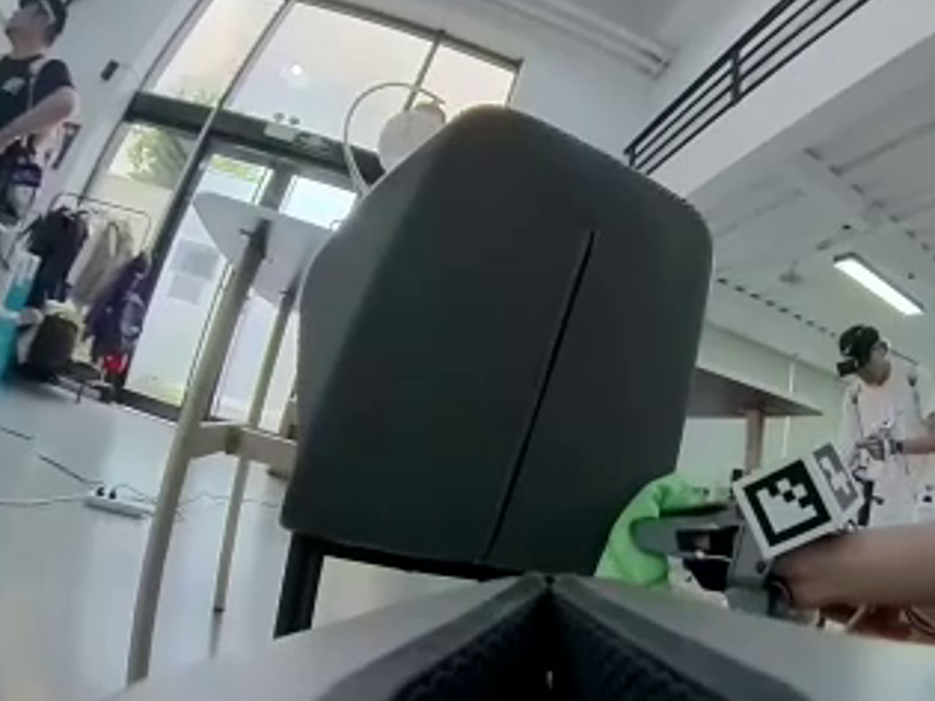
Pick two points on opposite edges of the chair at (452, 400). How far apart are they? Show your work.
Actual size ≈ 36.9 cm
Edges: (300, 301), (616, 506)
Size in the image = √((616 − 300)² + (506 − 301)²) = 377 px
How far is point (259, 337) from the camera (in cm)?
336.6
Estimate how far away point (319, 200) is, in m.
3.652
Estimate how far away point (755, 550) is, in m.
0.317
